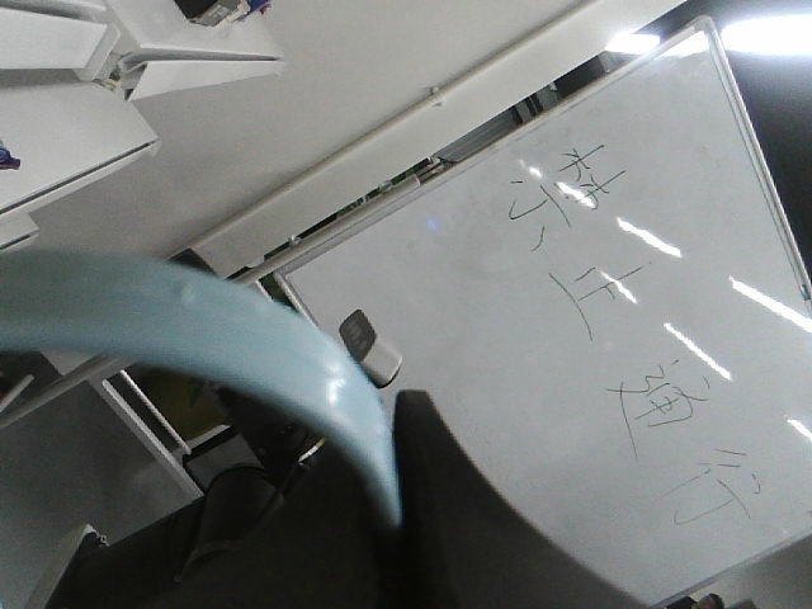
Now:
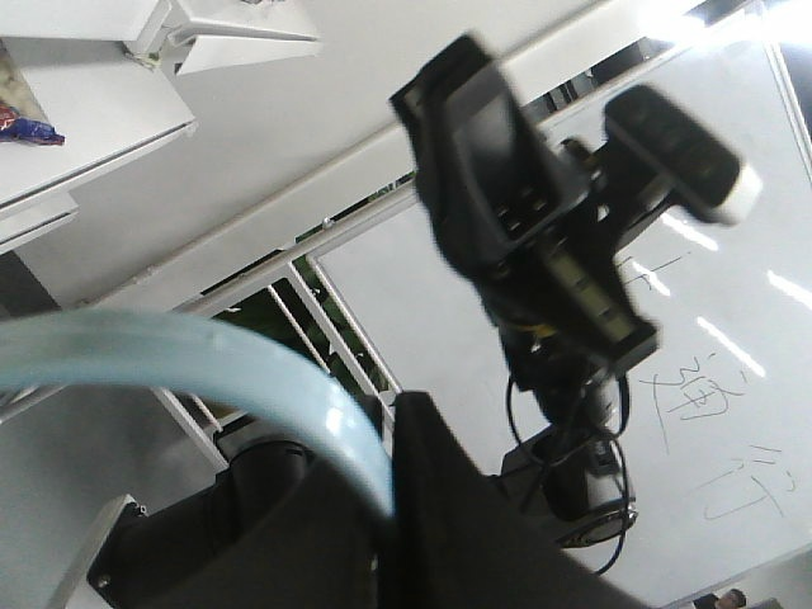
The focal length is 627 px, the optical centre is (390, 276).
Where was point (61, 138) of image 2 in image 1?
[17, 162]
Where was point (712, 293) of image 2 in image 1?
[674, 301]
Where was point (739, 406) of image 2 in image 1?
[703, 411]
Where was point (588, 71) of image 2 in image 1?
[551, 85]
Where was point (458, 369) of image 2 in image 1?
[429, 383]
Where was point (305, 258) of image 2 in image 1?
[272, 276]
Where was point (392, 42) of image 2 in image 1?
[356, 59]
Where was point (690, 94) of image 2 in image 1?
[646, 108]
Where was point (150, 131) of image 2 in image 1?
[111, 151]
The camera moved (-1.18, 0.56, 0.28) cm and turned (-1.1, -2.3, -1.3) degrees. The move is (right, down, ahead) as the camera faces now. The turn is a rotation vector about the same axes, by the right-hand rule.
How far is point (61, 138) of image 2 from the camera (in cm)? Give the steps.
Same point in image 1: (17, 162)
Lens distortion: small
With the camera's turn undone = (17, 162) rotated by (1.1, 2.3, 1.3) degrees = (52, 144)
Parallax in x = 52 - 61 = -9 px, too small to triangulate
Depth by eye ≈ 76.3 cm
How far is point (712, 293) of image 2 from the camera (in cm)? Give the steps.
Same point in image 1: (674, 301)
Lens distortion: small
With the camera's turn undone = (674, 301) rotated by (1.1, 2.3, 1.3) degrees = (704, 296)
Parallax in x = 704 - 712 = -8 px, too small to triangulate
Depth by eye ≈ 117.2 cm
